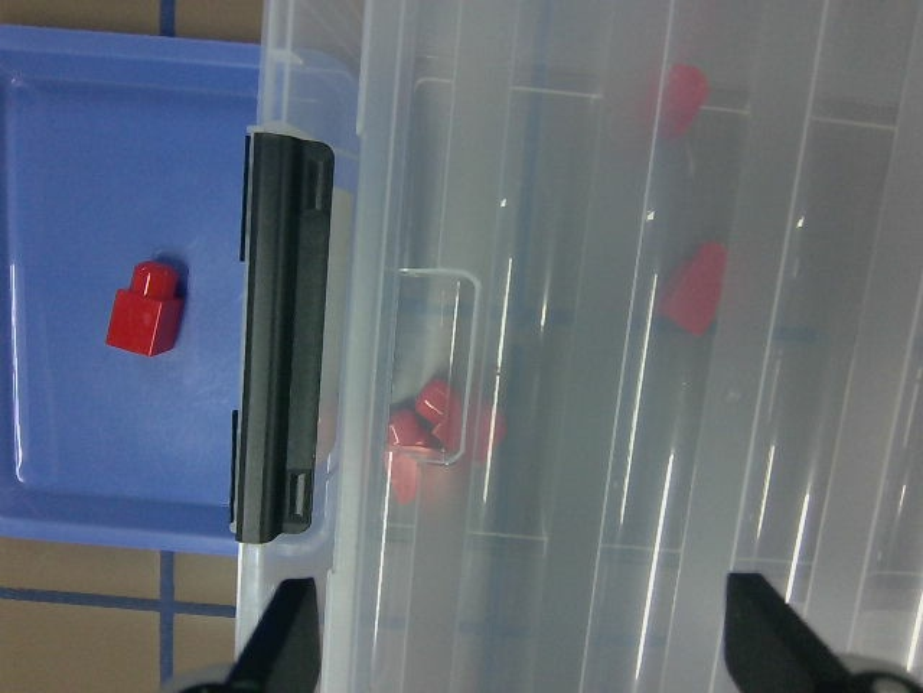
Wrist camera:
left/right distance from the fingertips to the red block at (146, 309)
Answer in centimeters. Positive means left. 21.9
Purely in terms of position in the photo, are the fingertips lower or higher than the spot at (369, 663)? higher
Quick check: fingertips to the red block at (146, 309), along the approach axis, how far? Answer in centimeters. 27.5
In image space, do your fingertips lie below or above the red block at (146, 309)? below
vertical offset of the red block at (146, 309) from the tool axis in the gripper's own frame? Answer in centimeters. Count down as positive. -5.2
